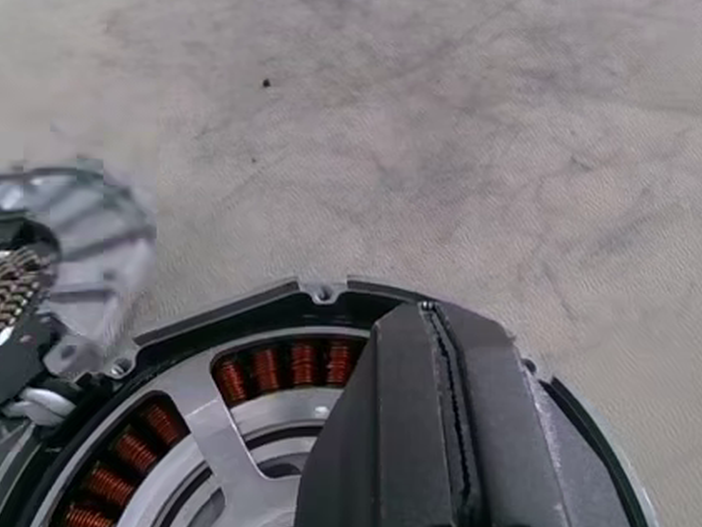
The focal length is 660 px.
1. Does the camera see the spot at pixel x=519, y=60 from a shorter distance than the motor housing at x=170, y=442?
No.
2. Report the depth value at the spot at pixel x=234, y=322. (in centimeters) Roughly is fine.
13 centimeters.
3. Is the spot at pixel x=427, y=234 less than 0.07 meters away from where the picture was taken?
No.
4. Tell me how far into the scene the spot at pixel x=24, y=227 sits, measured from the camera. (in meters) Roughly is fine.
0.14 meters.
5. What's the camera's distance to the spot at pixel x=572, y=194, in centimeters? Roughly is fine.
15 centimeters.
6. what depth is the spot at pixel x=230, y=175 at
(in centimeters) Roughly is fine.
16 centimeters.
